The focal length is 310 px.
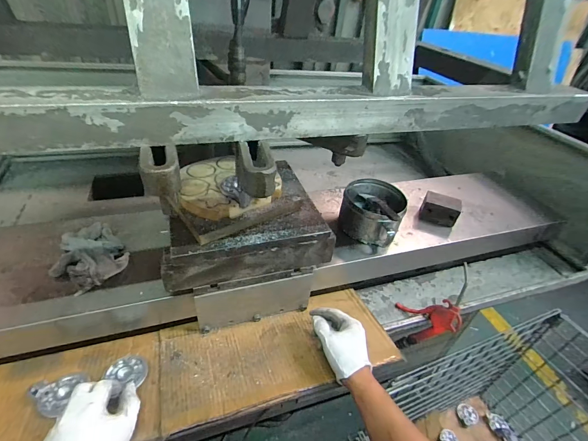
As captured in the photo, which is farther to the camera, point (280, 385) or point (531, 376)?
point (531, 376)

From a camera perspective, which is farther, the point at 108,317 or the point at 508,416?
the point at 508,416

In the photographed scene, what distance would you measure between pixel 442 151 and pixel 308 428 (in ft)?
3.74

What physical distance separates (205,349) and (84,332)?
0.20 meters

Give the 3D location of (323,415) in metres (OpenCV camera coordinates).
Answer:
(0.109, 0.710, 1.132)

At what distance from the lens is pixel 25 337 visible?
0.49 metres

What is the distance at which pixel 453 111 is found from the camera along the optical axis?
0.38m

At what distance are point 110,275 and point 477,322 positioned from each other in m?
1.86

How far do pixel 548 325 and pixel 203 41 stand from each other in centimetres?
120.2

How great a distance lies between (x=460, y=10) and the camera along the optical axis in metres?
1.36

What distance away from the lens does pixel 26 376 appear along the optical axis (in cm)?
49.5

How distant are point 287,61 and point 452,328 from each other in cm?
64.0

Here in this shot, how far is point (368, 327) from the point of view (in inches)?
25.04

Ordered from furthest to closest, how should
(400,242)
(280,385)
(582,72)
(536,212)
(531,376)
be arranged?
(582,72) > (531,376) > (536,212) > (400,242) > (280,385)

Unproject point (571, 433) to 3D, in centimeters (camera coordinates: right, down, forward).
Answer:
(89.7, 68.8, 100.6)

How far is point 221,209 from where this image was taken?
481 millimetres

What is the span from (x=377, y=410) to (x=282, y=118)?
0.41 metres

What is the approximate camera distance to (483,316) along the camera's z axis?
68.22 inches

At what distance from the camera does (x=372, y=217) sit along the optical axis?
2.094 feet

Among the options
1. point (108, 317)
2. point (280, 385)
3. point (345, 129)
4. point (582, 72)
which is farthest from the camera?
point (582, 72)

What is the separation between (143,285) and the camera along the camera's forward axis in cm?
53.0

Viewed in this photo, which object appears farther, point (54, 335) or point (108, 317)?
point (108, 317)

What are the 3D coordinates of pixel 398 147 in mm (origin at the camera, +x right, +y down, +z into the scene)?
(442, -308, 1313)
